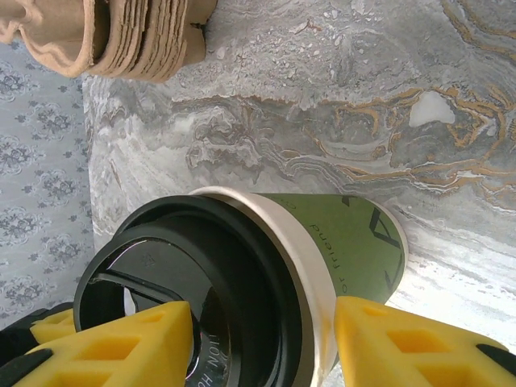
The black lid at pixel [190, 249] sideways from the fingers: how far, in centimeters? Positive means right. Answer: -2.1
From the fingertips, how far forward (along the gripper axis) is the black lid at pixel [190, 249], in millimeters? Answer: 8
